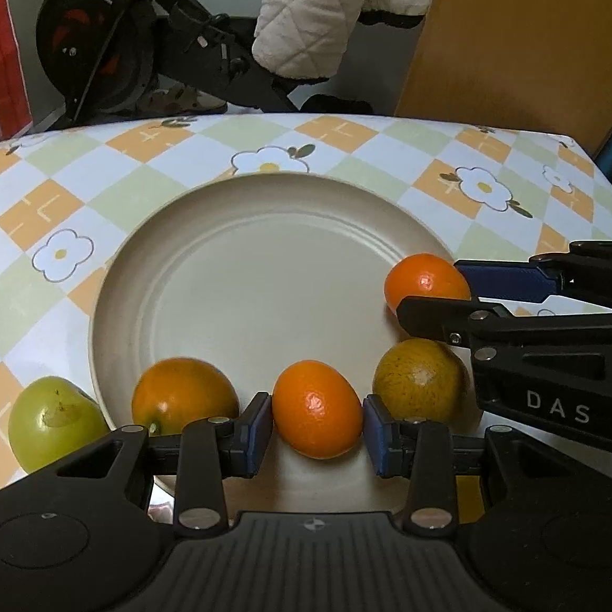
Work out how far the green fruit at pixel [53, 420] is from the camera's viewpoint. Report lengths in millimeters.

123 millimeters

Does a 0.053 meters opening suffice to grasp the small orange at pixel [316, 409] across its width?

yes

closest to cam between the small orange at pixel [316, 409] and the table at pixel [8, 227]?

the small orange

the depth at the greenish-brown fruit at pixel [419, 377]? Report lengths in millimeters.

156 millimeters

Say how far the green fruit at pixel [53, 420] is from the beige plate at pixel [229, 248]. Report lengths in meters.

0.134 meters

